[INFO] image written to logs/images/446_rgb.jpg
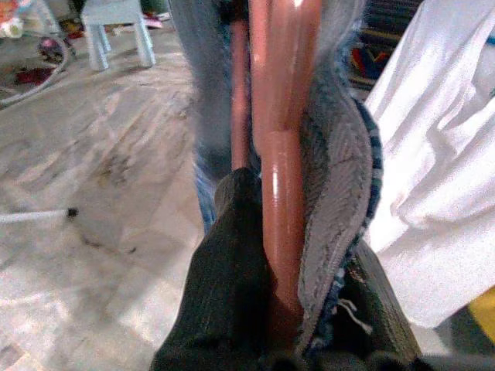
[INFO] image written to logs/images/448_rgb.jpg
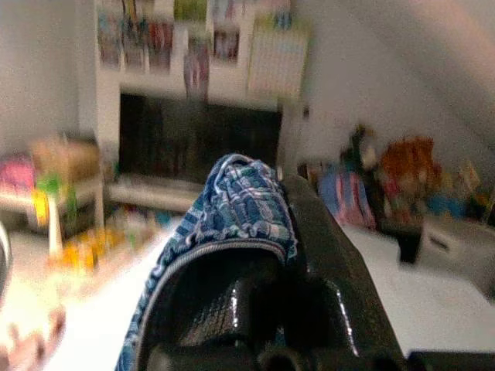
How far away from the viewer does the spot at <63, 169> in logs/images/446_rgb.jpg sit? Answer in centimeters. Relative to the camera, the spot at <63, 169> in logs/images/446_rgb.jpg sits at a depth of 117.5 centimetres.
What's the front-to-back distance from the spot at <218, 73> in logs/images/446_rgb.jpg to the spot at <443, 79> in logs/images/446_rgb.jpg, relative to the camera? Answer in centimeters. The distance from the camera to the spot at <443, 79> in logs/images/446_rgb.jpg exceeds that to the spot at <218, 73> in logs/images/446_rgb.jpg by 41.3 centimetres.
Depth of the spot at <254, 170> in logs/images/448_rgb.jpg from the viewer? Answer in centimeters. From the lens, the spot at <254, 170> in logs/images/448_rgb.jpg is about 8.7 centimetres away.
